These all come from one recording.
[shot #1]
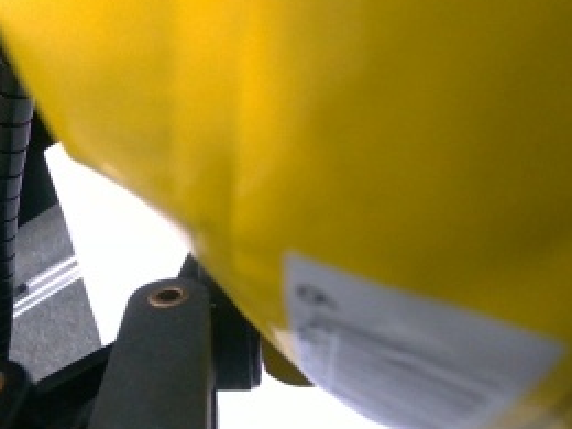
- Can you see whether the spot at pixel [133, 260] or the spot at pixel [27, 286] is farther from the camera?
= spot at pixel [27, 286]
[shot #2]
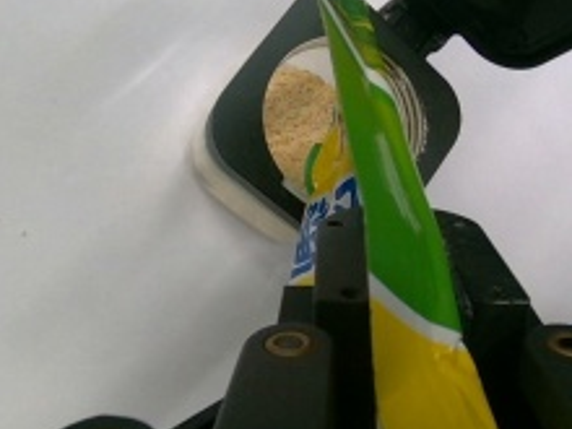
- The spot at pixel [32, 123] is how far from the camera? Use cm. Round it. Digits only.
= 24
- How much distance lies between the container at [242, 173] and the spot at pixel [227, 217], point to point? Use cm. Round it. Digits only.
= 8
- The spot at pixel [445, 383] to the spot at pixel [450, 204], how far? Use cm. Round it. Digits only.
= 23
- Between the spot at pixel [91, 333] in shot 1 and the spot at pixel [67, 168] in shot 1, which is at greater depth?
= spot at pixel [91, 333] in shot 1
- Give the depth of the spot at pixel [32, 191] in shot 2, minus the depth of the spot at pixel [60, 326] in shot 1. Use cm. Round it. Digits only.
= -98
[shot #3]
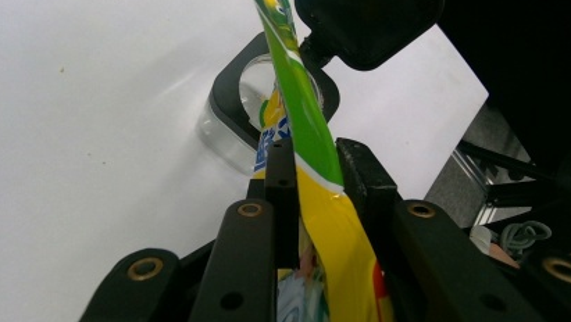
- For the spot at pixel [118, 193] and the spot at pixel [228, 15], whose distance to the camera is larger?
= spot at pixel [228, 15]
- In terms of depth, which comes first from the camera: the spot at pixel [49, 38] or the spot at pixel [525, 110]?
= spot at pixel [49, 38]
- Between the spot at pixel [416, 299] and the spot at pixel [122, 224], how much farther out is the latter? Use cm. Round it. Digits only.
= 16
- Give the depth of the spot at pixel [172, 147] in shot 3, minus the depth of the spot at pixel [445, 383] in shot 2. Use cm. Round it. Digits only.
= 17
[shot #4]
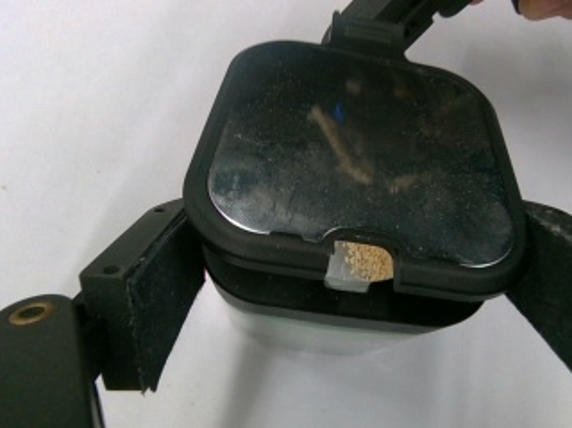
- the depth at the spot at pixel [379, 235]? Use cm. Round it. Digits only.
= 7
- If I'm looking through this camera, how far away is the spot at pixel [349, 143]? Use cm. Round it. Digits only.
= 8
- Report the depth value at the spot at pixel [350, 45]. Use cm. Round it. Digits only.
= 10
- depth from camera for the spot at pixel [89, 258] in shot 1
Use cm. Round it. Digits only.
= 31
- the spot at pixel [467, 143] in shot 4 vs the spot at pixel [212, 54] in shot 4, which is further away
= spot at pixel [212, 54] in shot 4
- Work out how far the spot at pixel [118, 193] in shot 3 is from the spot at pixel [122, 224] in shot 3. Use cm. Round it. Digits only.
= 2
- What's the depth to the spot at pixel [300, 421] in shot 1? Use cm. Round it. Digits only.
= 21
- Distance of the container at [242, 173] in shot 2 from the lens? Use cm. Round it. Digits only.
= 18
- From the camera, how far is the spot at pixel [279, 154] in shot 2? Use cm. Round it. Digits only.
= 18
